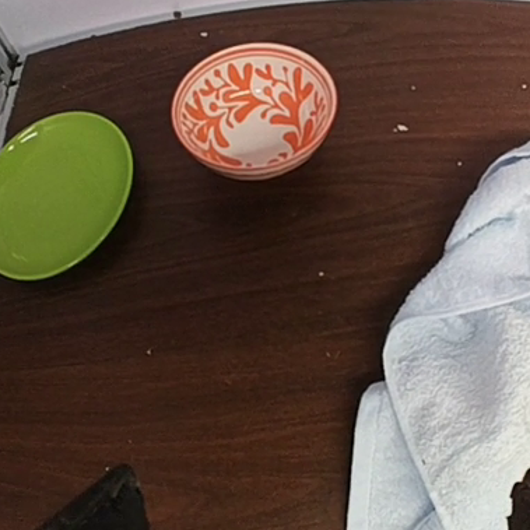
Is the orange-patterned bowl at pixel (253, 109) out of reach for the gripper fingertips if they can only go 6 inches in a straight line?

yes

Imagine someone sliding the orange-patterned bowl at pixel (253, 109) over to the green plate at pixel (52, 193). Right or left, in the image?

left

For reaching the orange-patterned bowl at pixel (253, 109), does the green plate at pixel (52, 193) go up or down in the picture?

up

